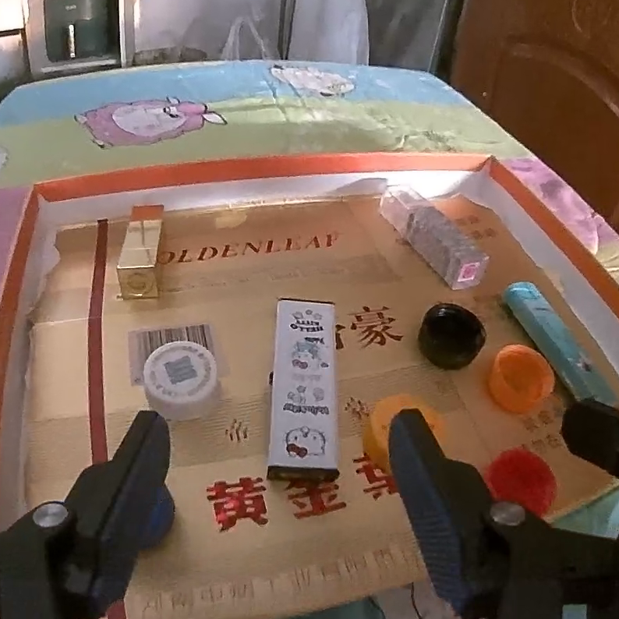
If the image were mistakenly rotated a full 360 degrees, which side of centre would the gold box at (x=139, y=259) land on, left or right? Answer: left
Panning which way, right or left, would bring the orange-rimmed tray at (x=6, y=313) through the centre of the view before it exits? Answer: left
